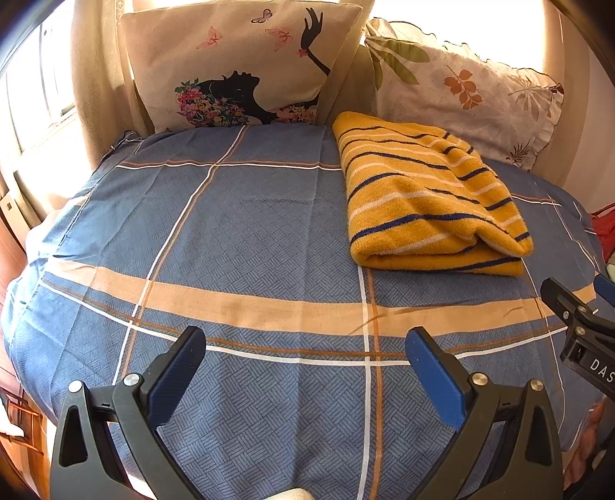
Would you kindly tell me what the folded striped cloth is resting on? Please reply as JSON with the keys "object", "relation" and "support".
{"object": "folded striped cloth", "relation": "on", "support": "bed"}
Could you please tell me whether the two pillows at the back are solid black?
No, they're pale with printed designs.
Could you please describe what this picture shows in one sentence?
A wide-angle view from a gripper shows a bed with a patterned sheet, a folded striped cloth and two decorated pillows, with dark gripper fingers in the foreground.
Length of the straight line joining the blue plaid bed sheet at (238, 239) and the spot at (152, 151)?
0.283 m
